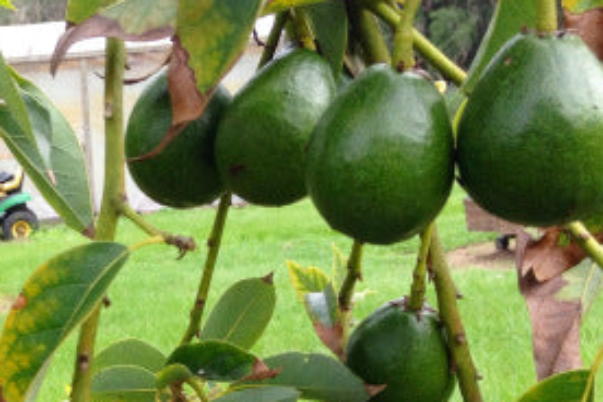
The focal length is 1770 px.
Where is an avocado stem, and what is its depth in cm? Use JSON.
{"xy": [457, 341], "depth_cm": 104.4}
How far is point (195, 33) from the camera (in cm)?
83.3
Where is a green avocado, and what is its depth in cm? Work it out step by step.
Location: (542, 134)
Endpoints: (536, 226), (551, 36)
Apparent size = sqrt((551 - 536)**2 + (226 - 36)**2) = 191 px
Real size ~ 9.3 cm
Depth = focal length * real size / apparent size = 1770 * 9.3 / 191 = 86.2 cm
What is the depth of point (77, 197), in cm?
109.8
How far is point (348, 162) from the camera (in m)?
0.884
